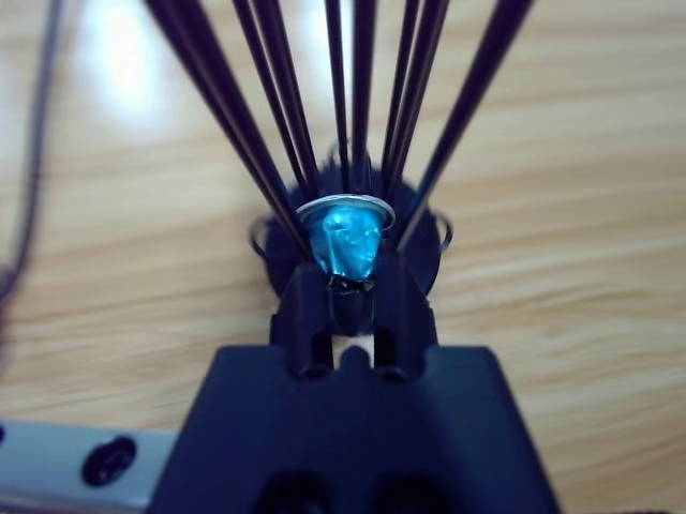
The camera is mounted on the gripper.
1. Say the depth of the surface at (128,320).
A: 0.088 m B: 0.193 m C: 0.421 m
B
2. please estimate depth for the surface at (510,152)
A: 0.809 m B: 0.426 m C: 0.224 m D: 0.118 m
C
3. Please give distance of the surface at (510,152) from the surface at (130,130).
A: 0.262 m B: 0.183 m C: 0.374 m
A
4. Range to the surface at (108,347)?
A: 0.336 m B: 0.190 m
B
